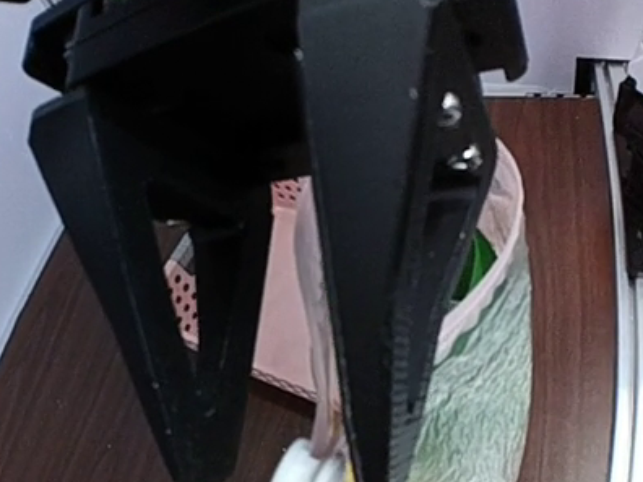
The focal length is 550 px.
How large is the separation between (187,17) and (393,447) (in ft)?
0.247

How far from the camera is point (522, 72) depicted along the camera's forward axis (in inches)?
4.49

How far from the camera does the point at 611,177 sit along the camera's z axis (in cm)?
52.2

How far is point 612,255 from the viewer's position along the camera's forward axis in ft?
1.548

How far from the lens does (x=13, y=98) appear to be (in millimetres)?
665

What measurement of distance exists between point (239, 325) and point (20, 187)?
69.9cm

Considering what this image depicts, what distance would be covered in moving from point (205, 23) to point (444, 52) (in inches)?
1.43

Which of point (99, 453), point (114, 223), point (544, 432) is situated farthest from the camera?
point (99, 453)

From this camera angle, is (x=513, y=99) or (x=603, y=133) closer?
(x=603, y=133)

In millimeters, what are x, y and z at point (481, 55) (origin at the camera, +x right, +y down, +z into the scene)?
(34, -39, 107)

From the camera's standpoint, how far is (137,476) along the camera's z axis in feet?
1.553

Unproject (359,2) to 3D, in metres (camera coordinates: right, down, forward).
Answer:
(0.005, -0.032, 0.068)

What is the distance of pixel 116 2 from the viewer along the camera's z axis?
0.299 feet

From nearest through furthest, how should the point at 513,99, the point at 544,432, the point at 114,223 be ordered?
the point at 114,223 < the point at 544,432 < the point at 513,99

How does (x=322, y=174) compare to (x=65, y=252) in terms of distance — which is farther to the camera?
(x=65, y=252)

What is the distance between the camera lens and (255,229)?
0.437 feet

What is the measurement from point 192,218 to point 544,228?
1.519ft

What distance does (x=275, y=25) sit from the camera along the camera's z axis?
3.13 inches

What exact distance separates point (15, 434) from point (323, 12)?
2.113ft

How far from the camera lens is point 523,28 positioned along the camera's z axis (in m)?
0.614

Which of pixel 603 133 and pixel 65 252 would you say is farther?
pixel 65 252

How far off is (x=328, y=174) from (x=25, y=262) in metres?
0.750

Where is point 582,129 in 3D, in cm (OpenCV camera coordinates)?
(29.8, -13.0, 57.1)
